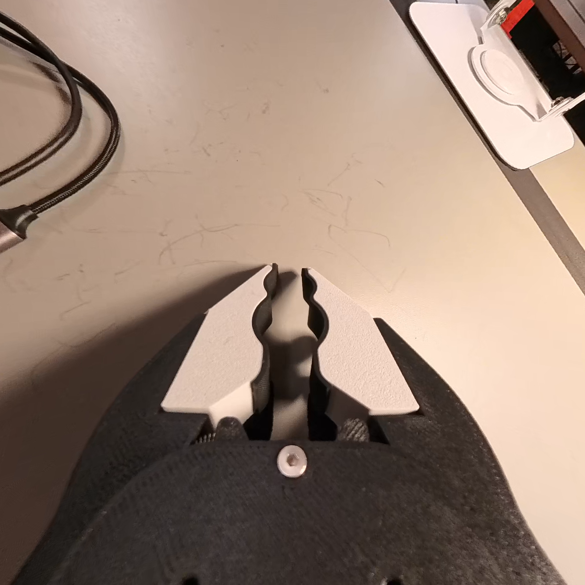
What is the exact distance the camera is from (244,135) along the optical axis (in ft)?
0.573

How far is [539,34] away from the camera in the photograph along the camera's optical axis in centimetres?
103.1

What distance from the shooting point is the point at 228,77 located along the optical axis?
18.3 centimetres

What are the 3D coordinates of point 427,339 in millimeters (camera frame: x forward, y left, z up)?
(176, -97, -34)

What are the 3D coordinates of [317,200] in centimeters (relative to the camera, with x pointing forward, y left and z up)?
(17.9, -1.8, 6.7)

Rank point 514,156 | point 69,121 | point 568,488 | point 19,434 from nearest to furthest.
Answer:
point 19,434 → point 69,121 → point 568,488 → point 514,156

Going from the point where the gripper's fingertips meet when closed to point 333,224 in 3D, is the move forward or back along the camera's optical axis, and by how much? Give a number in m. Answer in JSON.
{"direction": "forward", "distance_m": 0.024}

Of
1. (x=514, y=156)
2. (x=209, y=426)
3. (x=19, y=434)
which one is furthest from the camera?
(x=514, y=156)

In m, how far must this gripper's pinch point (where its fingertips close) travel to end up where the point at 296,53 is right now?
0.200

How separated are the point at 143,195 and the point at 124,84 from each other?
8.1 cm

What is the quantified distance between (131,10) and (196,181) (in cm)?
13.9

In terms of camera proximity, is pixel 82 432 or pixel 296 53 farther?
pixel 296 53

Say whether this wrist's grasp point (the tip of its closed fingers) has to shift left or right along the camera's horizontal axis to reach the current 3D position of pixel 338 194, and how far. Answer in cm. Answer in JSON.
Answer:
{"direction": "right", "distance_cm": 3.6}

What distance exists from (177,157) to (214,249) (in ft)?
0.216

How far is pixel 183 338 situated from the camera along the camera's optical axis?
85mm

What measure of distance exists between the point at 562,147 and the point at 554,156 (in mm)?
18

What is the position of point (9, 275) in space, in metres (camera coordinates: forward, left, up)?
(0.116, 0.134, 0.008)

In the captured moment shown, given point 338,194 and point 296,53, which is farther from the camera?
point 296,53

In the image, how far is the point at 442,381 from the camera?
0.073 metres

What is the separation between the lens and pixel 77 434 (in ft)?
0.358

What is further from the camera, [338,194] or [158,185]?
[338,194]

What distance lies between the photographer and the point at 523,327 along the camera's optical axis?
0.677 ft

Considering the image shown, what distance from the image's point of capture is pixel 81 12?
161 millimetres

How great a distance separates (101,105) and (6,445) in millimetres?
184

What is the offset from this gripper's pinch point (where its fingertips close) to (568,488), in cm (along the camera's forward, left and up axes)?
(2.4, -20.2, -15.6)

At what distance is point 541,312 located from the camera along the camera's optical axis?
21.8 cm

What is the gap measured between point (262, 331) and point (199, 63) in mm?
204
